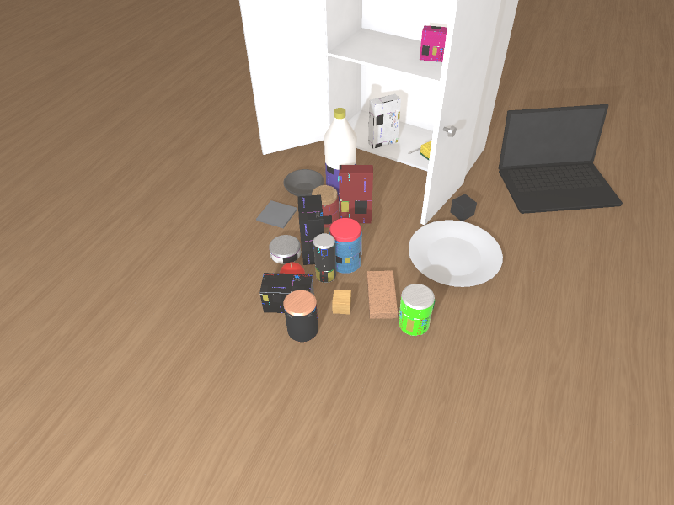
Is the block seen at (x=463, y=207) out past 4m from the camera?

No.

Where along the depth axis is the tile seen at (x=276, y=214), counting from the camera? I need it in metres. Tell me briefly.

The tile seen at (x=276, y=214) sits about 1.48m away.

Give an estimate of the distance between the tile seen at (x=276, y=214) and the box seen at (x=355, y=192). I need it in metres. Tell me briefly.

My estimate is 0.26m.

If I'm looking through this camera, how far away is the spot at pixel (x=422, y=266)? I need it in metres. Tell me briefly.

Approximately 1.31m.

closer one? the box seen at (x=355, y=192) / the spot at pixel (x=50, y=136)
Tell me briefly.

That's the box seen at (x=355, y=192).

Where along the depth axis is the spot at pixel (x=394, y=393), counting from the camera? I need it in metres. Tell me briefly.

About 1.08m from the camera.

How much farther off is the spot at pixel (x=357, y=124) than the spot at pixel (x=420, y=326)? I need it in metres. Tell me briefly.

0.66m farther.

